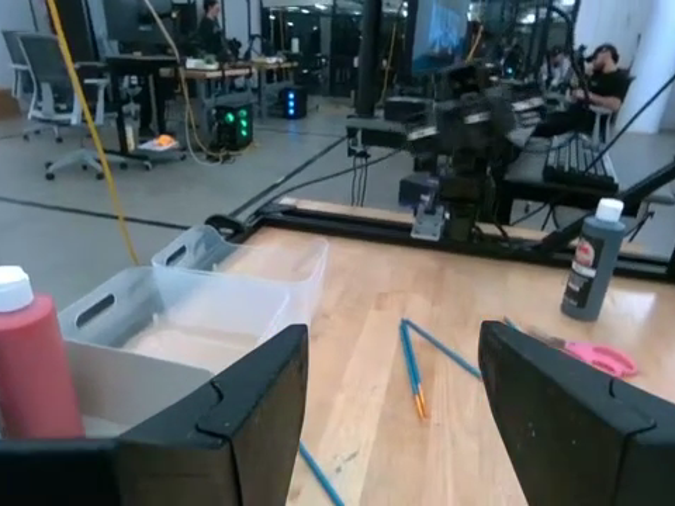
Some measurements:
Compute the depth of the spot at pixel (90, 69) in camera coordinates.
3973 millimetres

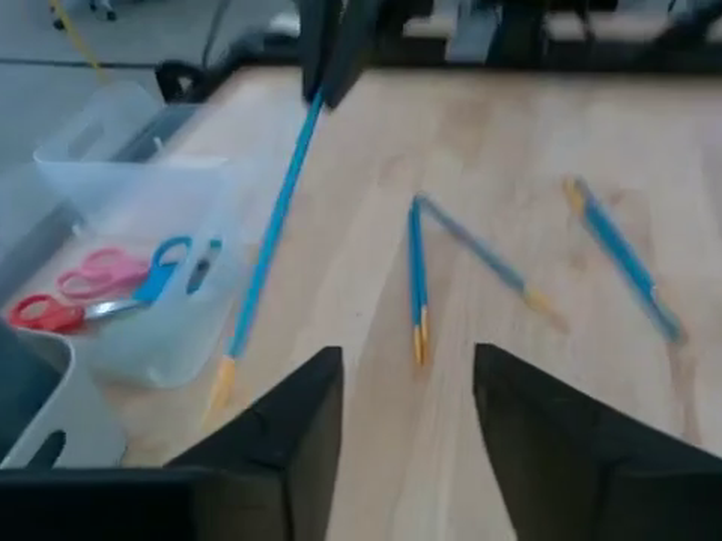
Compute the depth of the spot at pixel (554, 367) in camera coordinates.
303 millimetres

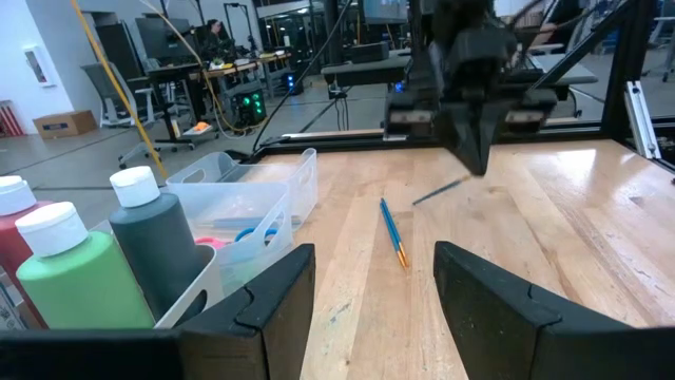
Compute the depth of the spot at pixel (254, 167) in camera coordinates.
637 millimetres

